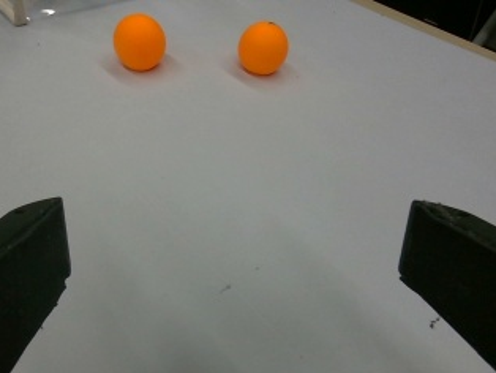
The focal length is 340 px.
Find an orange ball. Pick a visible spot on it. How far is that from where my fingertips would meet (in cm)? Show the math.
Where the fingertips would meet: pixel (231, 209), depth ≈ 11.2 cm
Orange ball: pixel (139, 38), depth ≈ 24.6 cm
Ahead = object depth − fingertip depth = 24.6 − 11.2 = 13.4 cm
Right of the fingertips ≈ -5.6 cm
Down from the fingertips ≈ -11.5 cm
Straight-line distance = √(ahead² + right² + down²) = √(13.4² + (-5.6)² + (-11.5)²) = 18.5 cm
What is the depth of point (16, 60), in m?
0.262
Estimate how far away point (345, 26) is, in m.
0.364
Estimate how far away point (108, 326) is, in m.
0.144
